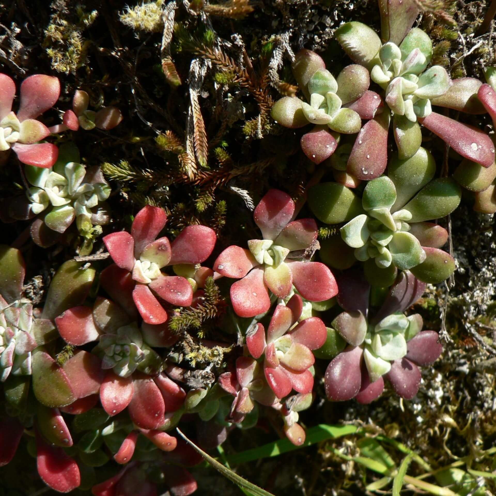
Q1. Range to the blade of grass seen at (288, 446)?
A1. 236 mm

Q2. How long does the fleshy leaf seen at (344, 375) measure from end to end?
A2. 17 mm

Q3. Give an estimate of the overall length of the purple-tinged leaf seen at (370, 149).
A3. 19 mm

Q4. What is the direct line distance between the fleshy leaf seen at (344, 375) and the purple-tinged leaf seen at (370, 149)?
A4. 67 mm

